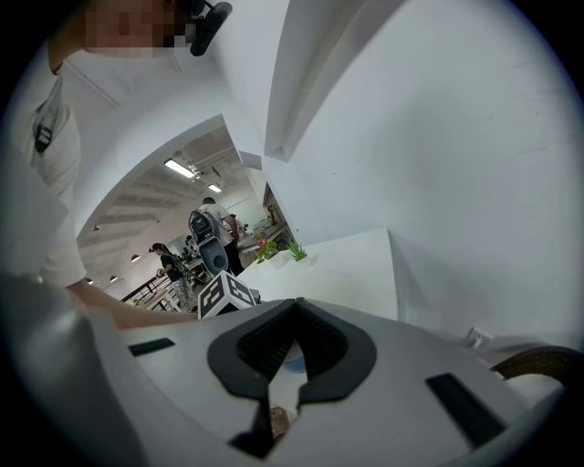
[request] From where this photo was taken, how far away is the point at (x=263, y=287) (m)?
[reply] 0.539 m, roughly.
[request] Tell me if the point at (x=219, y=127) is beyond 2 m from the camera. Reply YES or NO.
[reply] NO
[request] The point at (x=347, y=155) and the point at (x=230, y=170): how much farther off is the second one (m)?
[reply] By about 4.196 m.
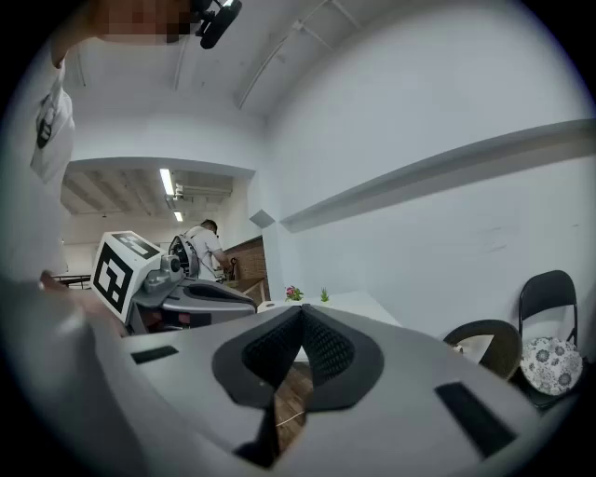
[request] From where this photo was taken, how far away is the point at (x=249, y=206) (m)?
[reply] 1.707 m, roughly.
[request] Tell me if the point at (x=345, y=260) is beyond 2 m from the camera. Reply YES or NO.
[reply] NO
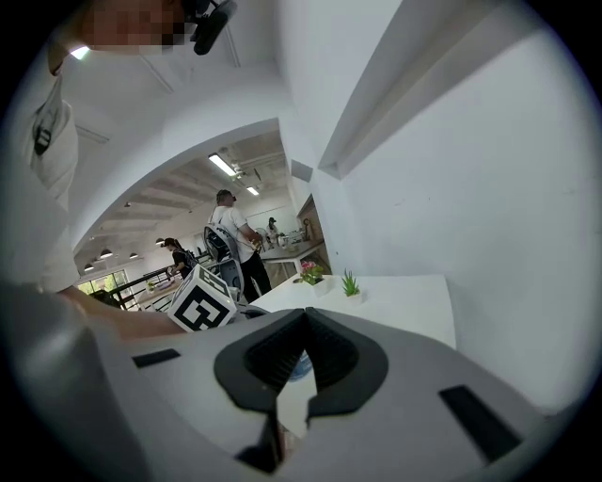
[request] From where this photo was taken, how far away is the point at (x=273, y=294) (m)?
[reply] 0.742 m, roughly.
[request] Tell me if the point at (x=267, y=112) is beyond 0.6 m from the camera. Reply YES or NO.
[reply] YES
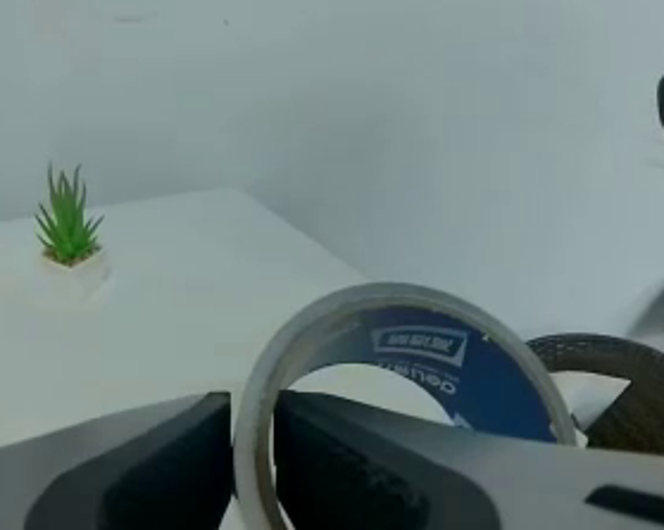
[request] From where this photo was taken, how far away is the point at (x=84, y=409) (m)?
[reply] 0.214 m, roughly.
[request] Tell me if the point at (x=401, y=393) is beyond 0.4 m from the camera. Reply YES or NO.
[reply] NO
